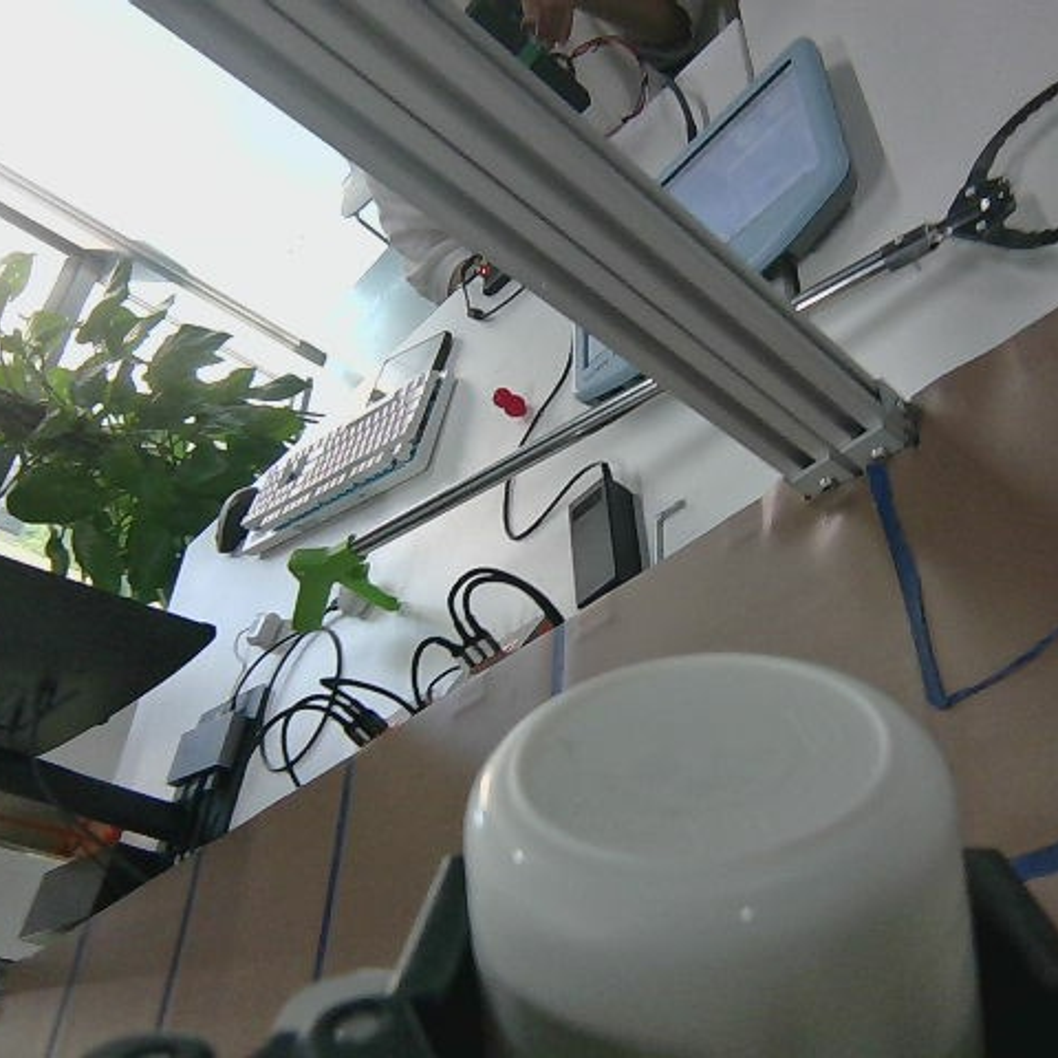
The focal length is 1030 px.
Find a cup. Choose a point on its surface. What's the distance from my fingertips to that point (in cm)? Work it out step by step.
Where the fingertips would meet: pixel (719, 898), depth: about 16.0 cm
Cup: pixel (715, 849), depth: about 10.3 cm
Forward = object depth - fingertip depth = 10.3 - 16.0 = -5.7 cm
Right of the fingertips: about -0.5 cm
Down from the fingertips: about -2.5 cm
Straight-line distance = sqrt(forward^2 + right^2 + down^2) = sqrt((-5.7)^2 + (-0.5)^2 + (-2.5)^2) = 6.2 cm
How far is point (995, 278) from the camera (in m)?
0.62
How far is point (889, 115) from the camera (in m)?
0.77
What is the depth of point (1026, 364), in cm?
47.8
